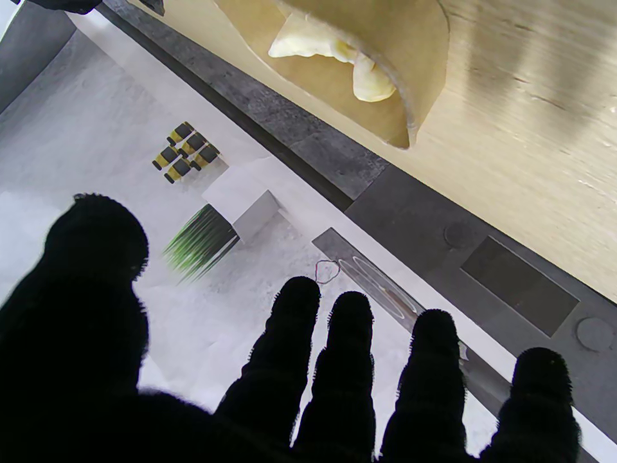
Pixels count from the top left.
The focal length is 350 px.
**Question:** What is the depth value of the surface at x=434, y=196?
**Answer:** 0.459 m

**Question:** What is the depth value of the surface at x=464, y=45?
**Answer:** 0.169 m

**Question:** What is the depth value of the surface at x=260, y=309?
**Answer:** 0.484 m

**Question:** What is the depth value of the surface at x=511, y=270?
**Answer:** 0.421 m

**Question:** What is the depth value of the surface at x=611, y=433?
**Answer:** 0.361 m

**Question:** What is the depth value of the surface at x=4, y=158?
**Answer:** 0.725 m

